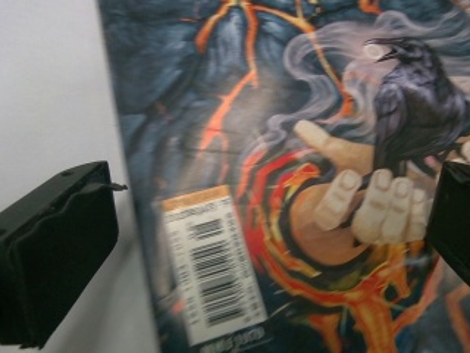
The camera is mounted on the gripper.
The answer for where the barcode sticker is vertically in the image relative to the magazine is down.
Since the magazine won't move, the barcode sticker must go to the right in the image to meet it.
